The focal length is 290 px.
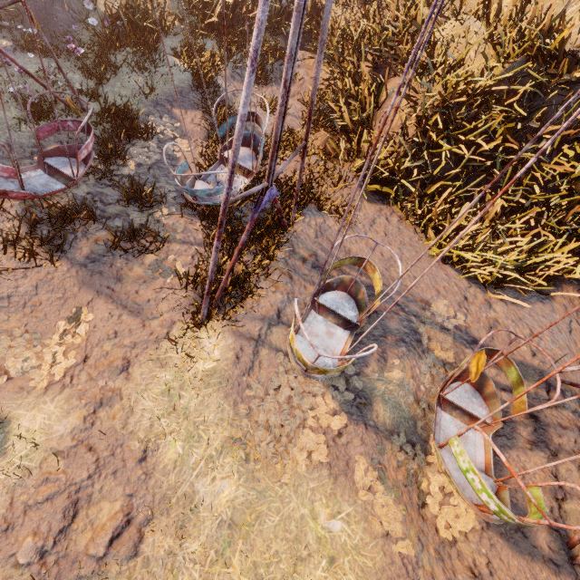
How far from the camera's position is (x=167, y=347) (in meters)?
4.35

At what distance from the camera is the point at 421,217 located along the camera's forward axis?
749cm

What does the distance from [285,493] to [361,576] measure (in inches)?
46.5

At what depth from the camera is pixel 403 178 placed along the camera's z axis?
25.3 feet

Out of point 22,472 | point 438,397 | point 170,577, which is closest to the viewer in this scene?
point 170,577

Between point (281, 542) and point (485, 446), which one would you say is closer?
point (281, 542)

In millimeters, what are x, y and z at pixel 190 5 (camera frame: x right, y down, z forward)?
(-3692, -10570, 10789)

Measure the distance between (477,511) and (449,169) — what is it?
25.2ft

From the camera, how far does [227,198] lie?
3176 millimetres

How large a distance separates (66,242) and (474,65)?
10.5 metres

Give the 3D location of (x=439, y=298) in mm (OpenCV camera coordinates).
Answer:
(3179, 184, 6184)

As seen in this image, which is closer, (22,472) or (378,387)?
(22,472)

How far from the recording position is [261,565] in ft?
10.5

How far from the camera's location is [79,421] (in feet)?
11.7

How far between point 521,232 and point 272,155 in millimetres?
6852

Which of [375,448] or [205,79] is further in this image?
[205,79]

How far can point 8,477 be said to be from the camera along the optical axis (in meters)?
3.18

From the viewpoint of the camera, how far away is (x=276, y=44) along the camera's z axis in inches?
457

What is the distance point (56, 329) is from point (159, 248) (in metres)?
2.10

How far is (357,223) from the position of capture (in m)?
7.06

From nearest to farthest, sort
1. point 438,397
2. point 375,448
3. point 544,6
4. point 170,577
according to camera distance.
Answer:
1. point 170,577
2. point 375,448
3. point 438,397
4. point 544,6

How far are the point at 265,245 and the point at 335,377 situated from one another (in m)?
2.88

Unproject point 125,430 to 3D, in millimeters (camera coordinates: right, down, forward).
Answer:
(-2045, 1741, 3605)
